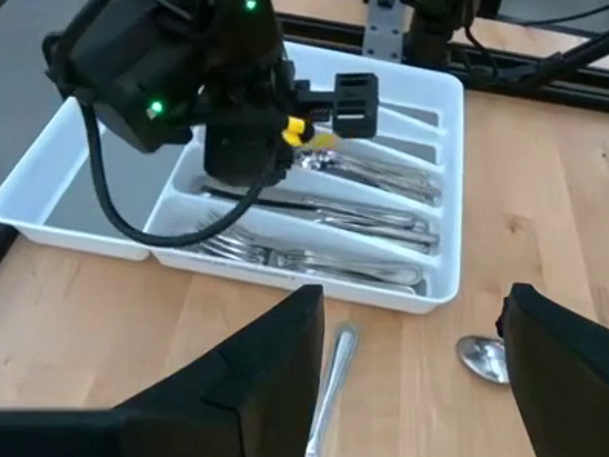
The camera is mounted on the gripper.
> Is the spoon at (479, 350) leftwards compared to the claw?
No
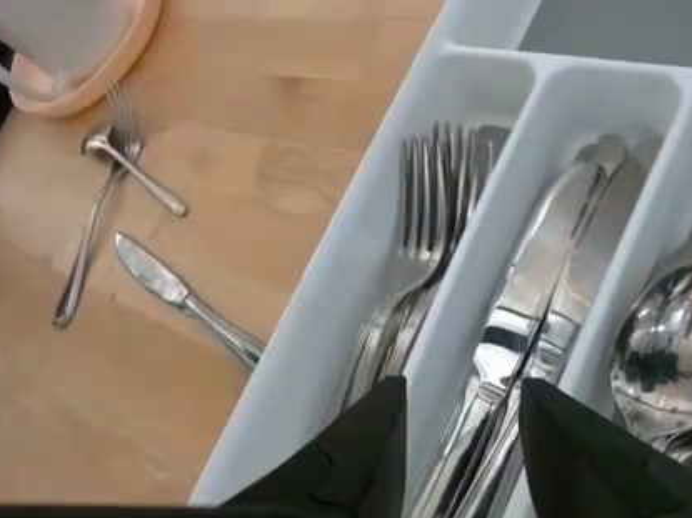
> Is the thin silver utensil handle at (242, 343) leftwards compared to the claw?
Yes
